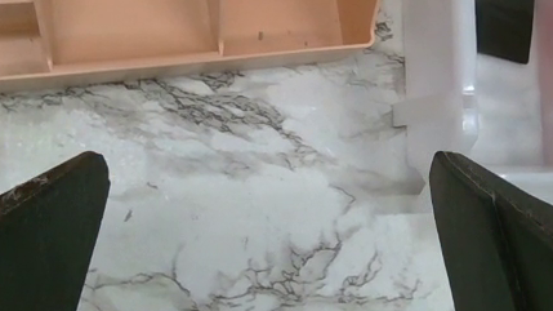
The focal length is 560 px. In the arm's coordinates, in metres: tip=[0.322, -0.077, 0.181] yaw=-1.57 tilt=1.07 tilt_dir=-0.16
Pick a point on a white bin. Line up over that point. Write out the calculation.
White bin: at (548, 119)
Going straight down, the gripper lands at: (196, 179)
Offset right in the image: about 0.227 m
Offset up in the image: about 0.038 m
Image right, in the arm's axes = (cos(yaw), sin(yaw)) = (cos(-1.57), sin(-1.57)) = (0.001, -1.000)
Image up, in the arm's axes = (-sin(yaw), cos(yaw)) = (1.000, 0.001)
Move = offset right * image right + offset up * image up = 0.227 * (0.001, -1.000) + 0.038 * (1.000, 0.001) = (0.038, -0.227) m
Goal = tip + move = (0.322, -0.077) + (0.038, -0.227) = (0.360, -0.304) m
Distance to move = sqrt(0.038^2 + (-0.227)^2) = 0.230 m
Lined up before moving (within 0.02 m)? 0.230 >= 0.02, so no
